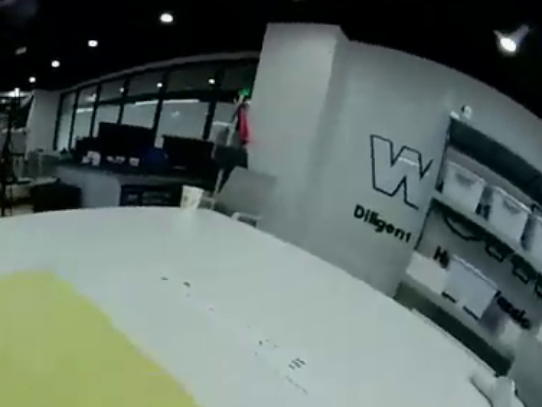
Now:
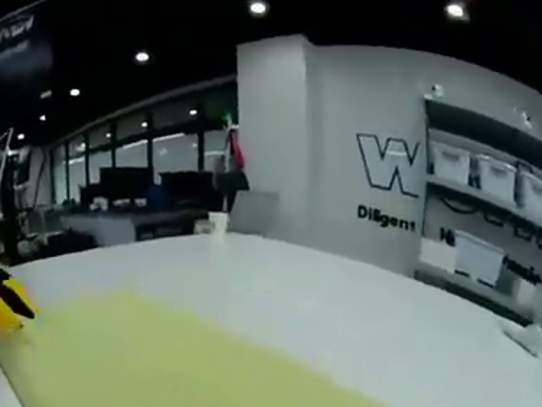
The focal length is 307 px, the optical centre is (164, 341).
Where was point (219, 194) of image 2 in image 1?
[216, 166]
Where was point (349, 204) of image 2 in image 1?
[347, 201]
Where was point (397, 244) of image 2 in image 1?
[387, 252]
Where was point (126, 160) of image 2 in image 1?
[133, 118]
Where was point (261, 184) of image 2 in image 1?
[261, 164]
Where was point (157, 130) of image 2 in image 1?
[171, 93]
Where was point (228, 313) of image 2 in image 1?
[130, 307]
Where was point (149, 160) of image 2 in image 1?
[155, 122]
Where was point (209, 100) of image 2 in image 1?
[229, 72]
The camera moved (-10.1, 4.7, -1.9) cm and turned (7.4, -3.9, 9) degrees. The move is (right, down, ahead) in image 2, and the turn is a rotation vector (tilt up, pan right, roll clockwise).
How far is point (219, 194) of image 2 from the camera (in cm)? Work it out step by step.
Same point in image 1: (216, 166)
Lens distortion: too large to triangulate
Estimated depth ≈ 251.1 cm
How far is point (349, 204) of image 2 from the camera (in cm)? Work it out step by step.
Same point in image 1: (347, 201)
Lens distortion: too large to triangulate
Estimated depth ≈ 199.7 cm
